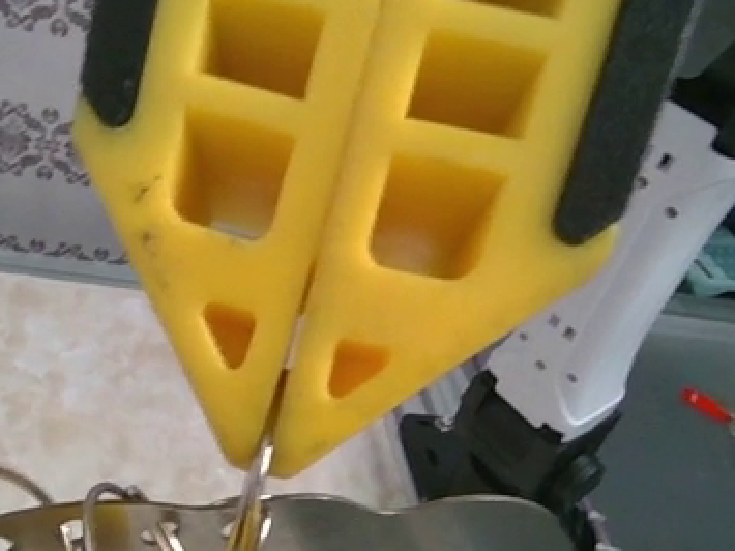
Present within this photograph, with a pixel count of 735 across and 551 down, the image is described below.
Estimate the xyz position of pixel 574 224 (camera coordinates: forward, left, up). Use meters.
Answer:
(0.076, -0.018, 0.004)

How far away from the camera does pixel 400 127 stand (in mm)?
75

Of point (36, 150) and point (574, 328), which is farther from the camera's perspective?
point (36, 150)

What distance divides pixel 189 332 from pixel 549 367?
0.405 metres

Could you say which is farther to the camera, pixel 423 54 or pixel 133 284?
pixel 133 284

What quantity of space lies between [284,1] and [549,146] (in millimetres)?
27

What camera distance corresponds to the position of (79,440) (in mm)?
530

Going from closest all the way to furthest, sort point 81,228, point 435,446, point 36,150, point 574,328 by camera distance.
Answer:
point 574,328 → point 435,446 → point 36,150 → point 81,228

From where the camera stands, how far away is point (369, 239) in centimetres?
7.7

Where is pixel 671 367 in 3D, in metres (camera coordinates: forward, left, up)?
(0.843, -0.294, -0.091)

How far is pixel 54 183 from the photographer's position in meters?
0.699

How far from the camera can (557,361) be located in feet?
1.501

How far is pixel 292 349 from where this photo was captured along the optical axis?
0.078 m

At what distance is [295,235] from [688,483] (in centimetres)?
70.8

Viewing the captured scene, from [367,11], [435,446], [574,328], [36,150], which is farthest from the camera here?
[36,150]

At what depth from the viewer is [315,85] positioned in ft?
0.245

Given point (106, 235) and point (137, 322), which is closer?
point (137, 322)

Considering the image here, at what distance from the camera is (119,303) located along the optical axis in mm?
655

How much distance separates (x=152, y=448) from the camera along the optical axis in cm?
54.7

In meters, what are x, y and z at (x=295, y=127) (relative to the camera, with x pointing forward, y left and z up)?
(0.075, 0.007, 0.013)

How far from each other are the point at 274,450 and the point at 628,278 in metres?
0.360

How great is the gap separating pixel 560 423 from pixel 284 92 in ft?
1.350
